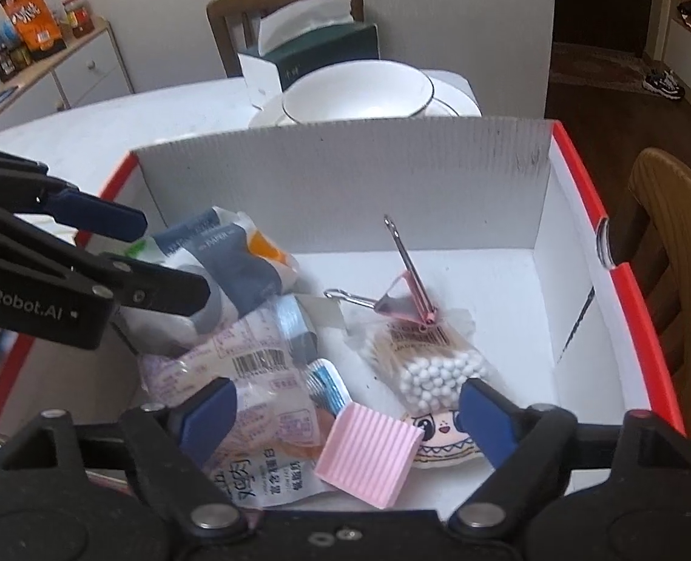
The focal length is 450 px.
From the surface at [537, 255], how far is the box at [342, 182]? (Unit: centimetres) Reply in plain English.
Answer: About 14.5 centimeters apart.
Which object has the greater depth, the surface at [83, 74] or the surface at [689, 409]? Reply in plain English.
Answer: My answer is the surface at [83, 74].
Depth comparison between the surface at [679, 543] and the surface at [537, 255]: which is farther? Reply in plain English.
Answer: The surface at [537, 255] lies farther out.
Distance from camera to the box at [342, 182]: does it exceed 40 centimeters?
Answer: no
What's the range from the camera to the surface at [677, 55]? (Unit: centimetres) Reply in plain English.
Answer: Somewhere near 187.0 centimeters.
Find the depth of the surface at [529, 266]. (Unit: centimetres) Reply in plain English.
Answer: Roughly 30.4 centimeters from the viewpoint.
